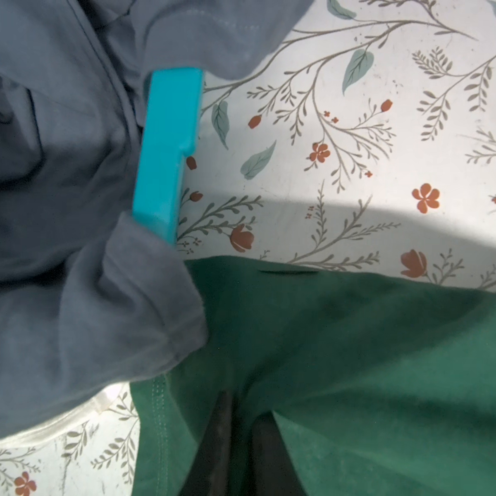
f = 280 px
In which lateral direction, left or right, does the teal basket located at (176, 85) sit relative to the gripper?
Left.

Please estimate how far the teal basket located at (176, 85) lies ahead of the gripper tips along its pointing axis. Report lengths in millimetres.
35 mm.

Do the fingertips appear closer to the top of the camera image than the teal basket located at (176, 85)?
No.

